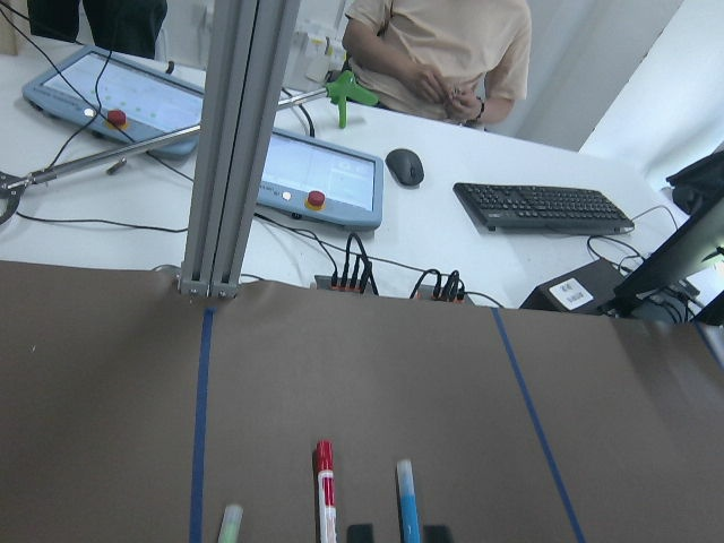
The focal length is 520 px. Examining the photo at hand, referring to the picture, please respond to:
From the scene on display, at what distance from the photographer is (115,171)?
795 millimetres

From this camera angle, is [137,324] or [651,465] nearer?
[137,324]

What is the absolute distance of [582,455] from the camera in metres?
0.609

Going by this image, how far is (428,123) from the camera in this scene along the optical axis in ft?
3.910

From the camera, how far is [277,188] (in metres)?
0.844

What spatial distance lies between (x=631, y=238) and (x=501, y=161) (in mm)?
324

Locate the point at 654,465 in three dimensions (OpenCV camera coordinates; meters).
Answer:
(0.354, 0.232, 0.633)

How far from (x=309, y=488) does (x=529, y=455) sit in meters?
0.257

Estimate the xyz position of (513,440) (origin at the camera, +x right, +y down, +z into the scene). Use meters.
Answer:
(0.171, 0.190, 0.596)

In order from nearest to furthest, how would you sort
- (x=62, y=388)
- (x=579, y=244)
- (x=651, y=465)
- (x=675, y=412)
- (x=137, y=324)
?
(x=62, y=388)
(x=137, y=324)
(x=651, y=465)
(x=675, y=412)
(x=579, y=244)

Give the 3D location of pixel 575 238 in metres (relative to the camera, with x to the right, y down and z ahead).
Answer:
(0.432, -0.072, 1.065)

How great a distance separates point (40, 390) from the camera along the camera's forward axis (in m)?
0.474

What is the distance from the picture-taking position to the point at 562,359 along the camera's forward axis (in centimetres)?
71.2

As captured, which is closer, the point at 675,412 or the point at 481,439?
the point at 481,439

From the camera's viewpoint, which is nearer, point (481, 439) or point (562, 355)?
point (481, 439)

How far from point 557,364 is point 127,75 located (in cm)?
85.3

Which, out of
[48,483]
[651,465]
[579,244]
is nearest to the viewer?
[48,483]

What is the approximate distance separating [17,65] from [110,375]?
66.7 cm

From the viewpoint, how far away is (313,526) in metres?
0.465

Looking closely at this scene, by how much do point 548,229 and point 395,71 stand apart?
0.622 m

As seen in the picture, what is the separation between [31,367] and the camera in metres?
0.486

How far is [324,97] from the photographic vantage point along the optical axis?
112.1cm

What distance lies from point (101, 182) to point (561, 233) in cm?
83.7
